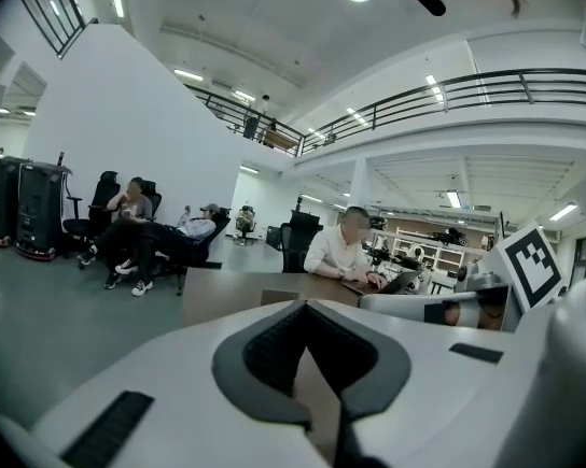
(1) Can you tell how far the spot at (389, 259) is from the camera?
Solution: approx. 2.16 m
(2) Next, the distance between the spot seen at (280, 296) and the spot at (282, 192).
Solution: approx. 5.69 m
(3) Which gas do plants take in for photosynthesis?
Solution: Carbon dioxide.
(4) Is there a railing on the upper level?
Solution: Yes, a dark railing runs along the upper level.
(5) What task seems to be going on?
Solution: No clear robot task; the gripper is empty while a man works at a laptop.
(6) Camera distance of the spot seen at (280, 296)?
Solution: approx. 0.34 m
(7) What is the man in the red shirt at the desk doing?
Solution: His shirt is white; he's using a laptop.
